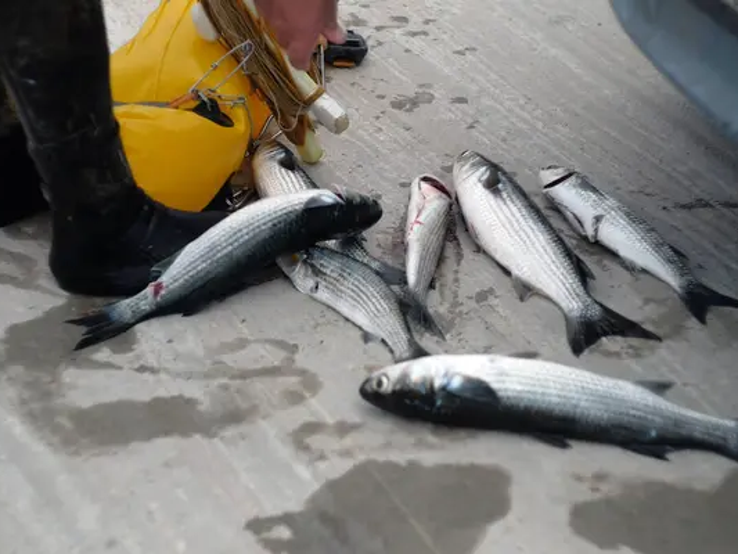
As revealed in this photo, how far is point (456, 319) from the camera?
2.63m

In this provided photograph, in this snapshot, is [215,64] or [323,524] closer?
[323,524]

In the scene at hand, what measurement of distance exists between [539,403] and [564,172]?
1.14 metres

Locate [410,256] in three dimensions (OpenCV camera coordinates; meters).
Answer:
(0.13, -0.06, 2.76)

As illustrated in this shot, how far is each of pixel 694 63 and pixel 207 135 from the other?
144 cm

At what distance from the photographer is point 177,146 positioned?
2.77 meters

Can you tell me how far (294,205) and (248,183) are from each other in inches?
22.6

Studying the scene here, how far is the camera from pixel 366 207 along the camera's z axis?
2715 mm

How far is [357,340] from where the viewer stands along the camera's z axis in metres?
2.54

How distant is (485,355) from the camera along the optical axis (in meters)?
2.35

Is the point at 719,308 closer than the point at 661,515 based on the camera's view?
No

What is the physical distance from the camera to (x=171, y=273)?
2.56 m

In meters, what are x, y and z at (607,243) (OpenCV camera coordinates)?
(0.76, -0.11, 2.88)

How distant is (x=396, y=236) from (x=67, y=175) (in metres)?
1.05

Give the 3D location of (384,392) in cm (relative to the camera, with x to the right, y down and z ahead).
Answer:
(4, 29, 224)

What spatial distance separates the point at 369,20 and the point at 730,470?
2859 millimetres

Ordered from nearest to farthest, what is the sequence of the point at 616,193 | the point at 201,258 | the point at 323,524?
the point at 323,524
the point at 201,258
the point at 616,193

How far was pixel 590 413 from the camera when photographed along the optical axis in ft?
7.24

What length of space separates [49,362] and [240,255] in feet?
1.97

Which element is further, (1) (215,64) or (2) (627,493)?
(1) (215,64)

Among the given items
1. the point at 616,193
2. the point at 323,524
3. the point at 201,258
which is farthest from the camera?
the point at 616,193

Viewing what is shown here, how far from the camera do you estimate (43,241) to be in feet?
9.39

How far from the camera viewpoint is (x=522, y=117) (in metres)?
3.61
